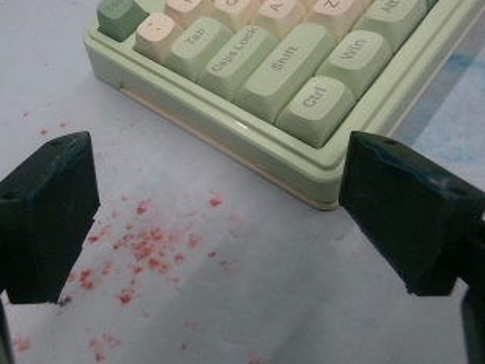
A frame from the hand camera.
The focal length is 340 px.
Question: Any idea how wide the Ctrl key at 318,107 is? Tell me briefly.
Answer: Around 2.2 cm, I'd say.

